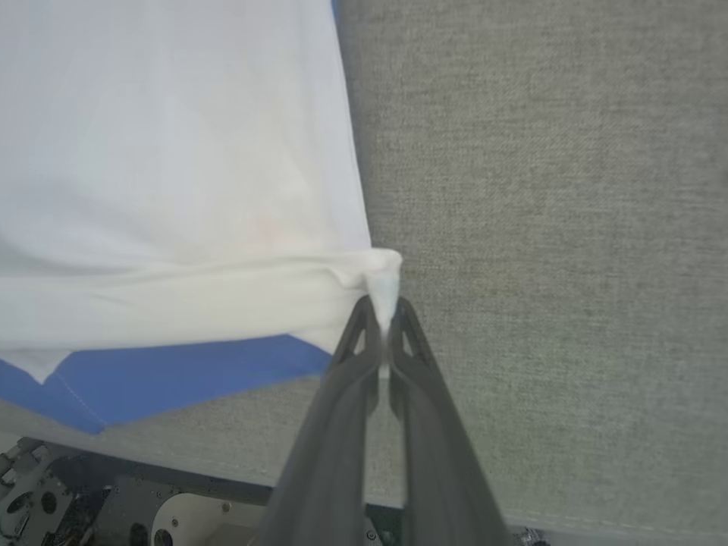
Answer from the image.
The garment at pixel (110, 166) is how far from point (17, 73)?

~2.4 in

Report the point-to-point distance between point (629, 117) and point (222, 321).

~5.5 in

Estimate the camera's range to the garment at pixel (110, 166).

~5.2 in

Find the distance between point (281, 431) and the camera.

~5.8 in

camera to point (566, 222) longer than camera to point (96, 255)? (yes/no)

no

Looking at this photo, what's the depth of point (629, 117)?

~4.0 in

Could you tell me how far apart point (566, 222) and point (89, 175) really are?

~6.3 in

